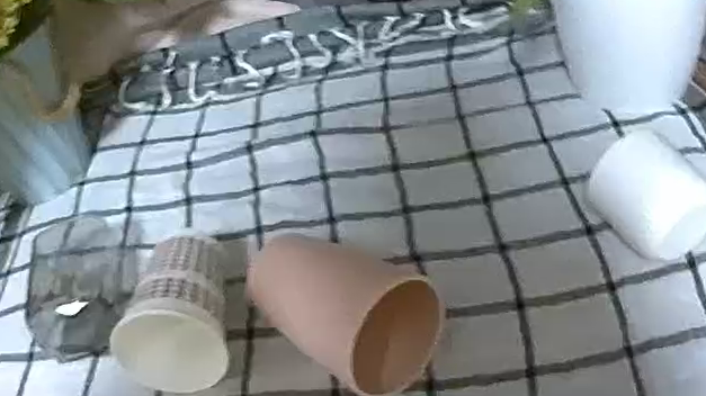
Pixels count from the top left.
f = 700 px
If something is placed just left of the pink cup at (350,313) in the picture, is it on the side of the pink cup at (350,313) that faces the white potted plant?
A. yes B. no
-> B.
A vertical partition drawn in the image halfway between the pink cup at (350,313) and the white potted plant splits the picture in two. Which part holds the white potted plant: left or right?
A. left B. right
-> B.
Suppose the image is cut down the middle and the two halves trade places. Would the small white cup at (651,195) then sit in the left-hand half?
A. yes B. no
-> A.
